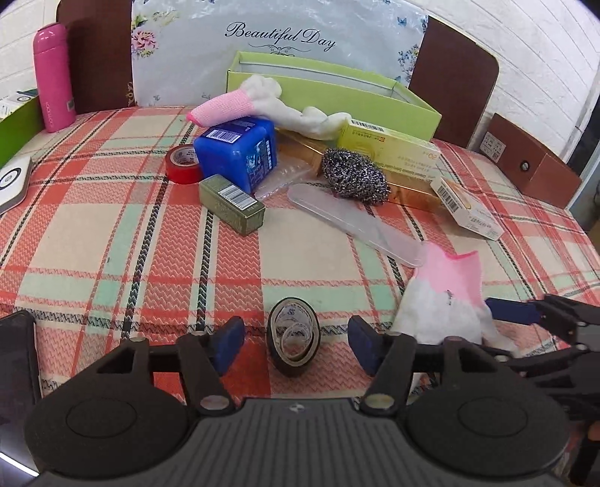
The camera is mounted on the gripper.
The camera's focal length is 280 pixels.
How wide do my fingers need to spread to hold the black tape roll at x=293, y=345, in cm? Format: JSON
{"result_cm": 3.1}
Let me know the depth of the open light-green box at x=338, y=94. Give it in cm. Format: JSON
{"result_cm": 27.6}
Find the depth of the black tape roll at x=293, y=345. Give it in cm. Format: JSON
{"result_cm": 15.2}
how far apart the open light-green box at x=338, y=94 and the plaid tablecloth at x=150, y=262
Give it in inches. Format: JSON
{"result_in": 10.2}
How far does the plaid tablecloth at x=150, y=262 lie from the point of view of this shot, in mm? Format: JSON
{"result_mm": 185}
